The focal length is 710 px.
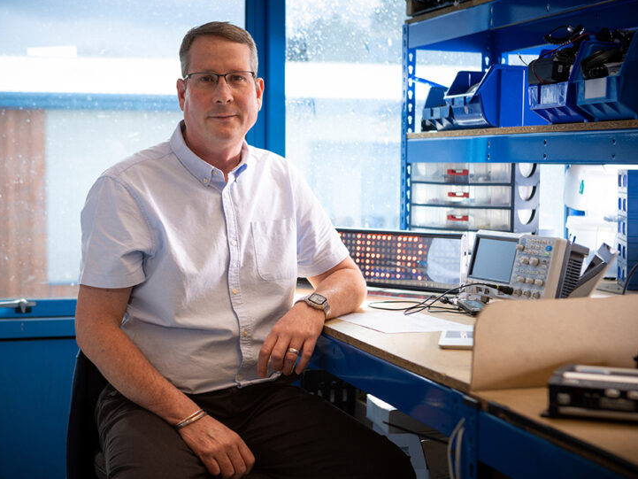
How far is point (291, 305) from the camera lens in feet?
6.59

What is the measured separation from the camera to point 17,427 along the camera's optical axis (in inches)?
108

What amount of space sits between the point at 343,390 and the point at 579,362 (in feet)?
4.82

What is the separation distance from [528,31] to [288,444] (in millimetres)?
1840

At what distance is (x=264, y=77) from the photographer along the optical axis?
3.00 meters

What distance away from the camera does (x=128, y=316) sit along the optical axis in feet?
5.99

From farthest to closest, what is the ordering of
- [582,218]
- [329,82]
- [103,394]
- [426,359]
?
[329,82]
[582,218]
[103,394]
[426,359]

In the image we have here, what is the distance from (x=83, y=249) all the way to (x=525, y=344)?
1063 mm

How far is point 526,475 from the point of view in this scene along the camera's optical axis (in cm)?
117

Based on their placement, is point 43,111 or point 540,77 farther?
point 43,111

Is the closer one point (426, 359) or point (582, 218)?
point (426, 359)

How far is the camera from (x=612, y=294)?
7.09ft

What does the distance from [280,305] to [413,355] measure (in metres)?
0.51

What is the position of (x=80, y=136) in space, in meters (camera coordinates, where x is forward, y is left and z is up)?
(2.83, 0.95, 0.41)

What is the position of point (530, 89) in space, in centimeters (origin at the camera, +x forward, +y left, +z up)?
(217, -65, 46)

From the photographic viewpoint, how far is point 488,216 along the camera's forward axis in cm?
279

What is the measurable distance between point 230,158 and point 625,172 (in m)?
1.24

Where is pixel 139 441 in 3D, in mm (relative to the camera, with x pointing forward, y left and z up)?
(1584, 401, -450)

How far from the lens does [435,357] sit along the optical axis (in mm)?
1540

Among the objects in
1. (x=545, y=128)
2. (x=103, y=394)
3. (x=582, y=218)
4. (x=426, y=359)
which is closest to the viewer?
(x=426, y=359)

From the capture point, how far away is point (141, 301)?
1.80 meters

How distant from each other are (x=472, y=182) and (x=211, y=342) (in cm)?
140

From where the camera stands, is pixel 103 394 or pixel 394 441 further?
pixel 394 441
